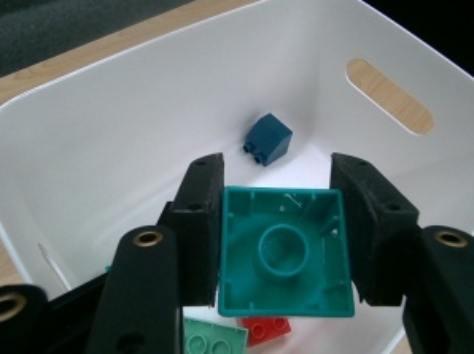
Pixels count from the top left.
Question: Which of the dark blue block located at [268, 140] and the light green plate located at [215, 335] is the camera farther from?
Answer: Farther: the dark blue block

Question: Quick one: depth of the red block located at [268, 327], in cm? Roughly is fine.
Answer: 24 cm, roughly.

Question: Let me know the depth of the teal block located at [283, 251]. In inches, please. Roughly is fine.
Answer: It's roughly 3 in from the lens.

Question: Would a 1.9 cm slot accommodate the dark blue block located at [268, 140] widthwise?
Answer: no

